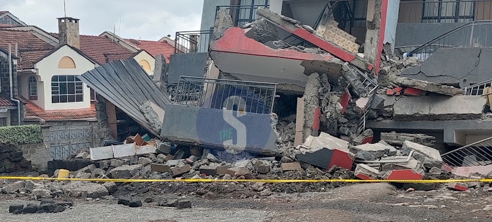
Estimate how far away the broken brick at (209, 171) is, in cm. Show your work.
Endpoints: (199, 169), (216, 171)
Physical size ≈ 35.2 cm
Apparent size = sqrt((216 - 199)^2 + (171 - 169)^2) = 17 px
Focal length ≈ 630 px
Depth = focal length * physical size / apparent size = 630 * 35.2 / 17 = 1304.5 cm
